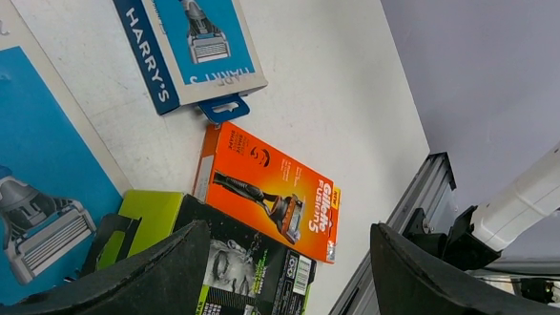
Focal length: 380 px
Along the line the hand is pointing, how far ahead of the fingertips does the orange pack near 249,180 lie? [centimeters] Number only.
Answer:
14.6
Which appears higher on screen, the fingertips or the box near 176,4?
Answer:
The box near 176,4
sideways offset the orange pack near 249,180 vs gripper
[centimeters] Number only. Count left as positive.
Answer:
4.8
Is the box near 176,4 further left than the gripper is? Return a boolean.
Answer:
True
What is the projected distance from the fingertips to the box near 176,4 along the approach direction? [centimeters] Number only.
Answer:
22.8
